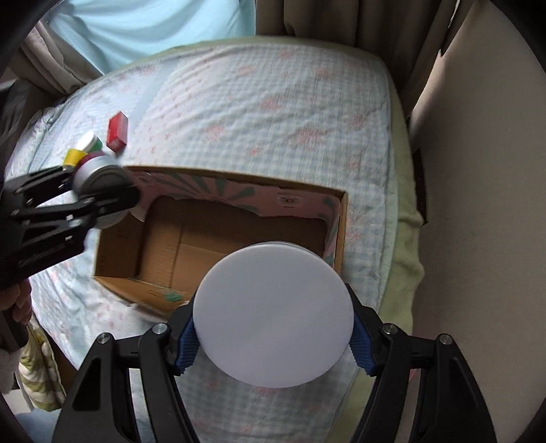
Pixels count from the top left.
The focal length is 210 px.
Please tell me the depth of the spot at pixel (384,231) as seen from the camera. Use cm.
25 centimetres

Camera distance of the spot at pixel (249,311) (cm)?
8 centimetres

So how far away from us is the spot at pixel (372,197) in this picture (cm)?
27 centimetres

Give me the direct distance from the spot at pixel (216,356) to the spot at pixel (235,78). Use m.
0.47 metres

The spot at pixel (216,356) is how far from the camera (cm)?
8 centimetres

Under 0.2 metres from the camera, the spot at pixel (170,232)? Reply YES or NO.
NO

